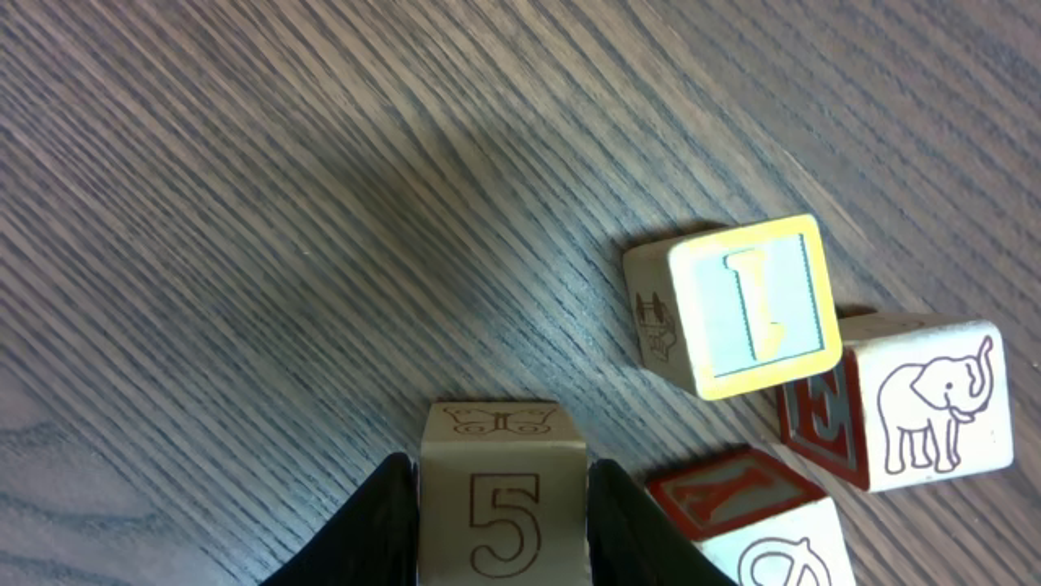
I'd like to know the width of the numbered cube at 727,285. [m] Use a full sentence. To fit around the numbered cube at 727,285, the fingers should spread 0.038 meters.
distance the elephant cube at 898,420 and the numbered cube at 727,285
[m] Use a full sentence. Measured point to point, the elephant cube at 898,420 and the numbered cube at 727,285 are 0.043 meters apart.
